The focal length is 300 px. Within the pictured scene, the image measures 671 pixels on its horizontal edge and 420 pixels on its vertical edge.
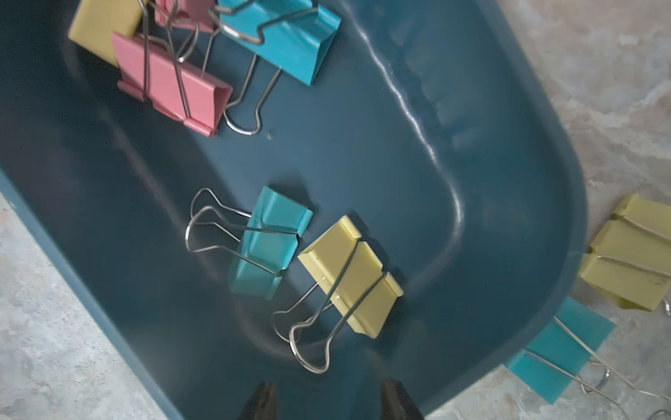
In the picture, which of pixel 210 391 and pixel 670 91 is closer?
pixel 210 391

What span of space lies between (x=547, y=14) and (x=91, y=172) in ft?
0.80

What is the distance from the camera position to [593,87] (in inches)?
6.69

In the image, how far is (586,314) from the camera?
159 millimetres

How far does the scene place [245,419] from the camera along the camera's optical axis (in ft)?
0.24

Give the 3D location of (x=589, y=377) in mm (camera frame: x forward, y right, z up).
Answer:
(176, 151, -93)

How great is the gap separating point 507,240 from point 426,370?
6.5 centimetres

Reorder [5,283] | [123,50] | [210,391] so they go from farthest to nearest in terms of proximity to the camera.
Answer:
[5,283] → [123,50] → [210,391]

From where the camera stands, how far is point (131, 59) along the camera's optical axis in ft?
0.47

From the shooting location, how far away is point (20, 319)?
166 mm

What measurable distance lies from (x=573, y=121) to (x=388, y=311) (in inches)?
5.58

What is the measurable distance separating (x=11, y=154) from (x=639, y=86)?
0.969 ft

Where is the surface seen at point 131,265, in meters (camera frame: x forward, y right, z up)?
(0.126, -0.089, -0.023)

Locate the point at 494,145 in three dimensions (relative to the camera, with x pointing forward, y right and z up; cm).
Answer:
(12.7, 6.6, 2.5)

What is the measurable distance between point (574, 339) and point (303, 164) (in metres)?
0.17

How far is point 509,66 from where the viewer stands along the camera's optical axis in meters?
0.10

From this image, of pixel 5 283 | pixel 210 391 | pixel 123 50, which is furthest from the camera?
pixel 5 283

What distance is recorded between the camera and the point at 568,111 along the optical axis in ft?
0.56

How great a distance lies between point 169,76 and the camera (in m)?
0.14

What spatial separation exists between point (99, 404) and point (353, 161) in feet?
0.66

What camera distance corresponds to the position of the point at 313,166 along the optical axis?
0.537 feet

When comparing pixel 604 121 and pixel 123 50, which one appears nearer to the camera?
pixel 123 50
